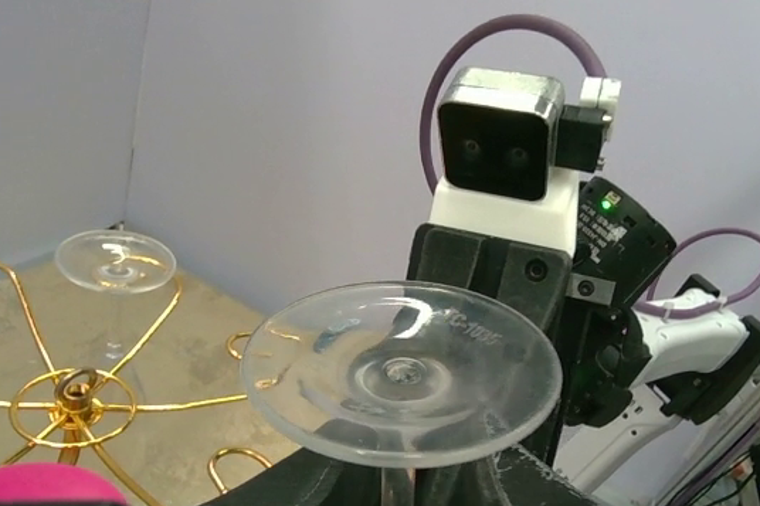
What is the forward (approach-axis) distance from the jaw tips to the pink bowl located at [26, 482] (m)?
0.023 m.
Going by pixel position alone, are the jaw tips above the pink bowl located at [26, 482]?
Yes.
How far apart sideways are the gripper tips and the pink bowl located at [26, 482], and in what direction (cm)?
Left: 17.2 cm.
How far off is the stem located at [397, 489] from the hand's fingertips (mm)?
23 mm.
